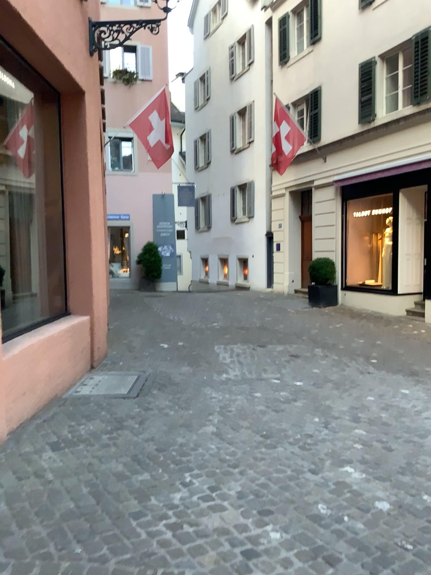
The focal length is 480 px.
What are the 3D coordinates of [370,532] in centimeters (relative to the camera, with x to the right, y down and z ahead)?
(78, 125, 239)

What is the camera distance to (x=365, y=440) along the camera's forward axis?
146 inches

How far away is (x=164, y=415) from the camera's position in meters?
3.99

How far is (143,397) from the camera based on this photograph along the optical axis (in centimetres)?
448

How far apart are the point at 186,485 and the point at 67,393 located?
219 cm

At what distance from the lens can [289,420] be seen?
4.03m

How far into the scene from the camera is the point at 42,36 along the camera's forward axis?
427 cm

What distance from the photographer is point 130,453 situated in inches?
126

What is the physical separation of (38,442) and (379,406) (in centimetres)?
311

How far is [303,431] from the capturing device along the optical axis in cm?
379

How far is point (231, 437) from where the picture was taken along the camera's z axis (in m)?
3.54

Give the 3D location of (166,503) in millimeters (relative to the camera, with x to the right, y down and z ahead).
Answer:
(-260, 1191, 2570)

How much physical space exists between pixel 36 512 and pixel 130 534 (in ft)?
1.74

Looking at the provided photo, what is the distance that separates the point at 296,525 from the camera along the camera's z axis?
7.93ft

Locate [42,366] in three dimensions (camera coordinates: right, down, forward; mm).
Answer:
(-1491, 736, 4152)
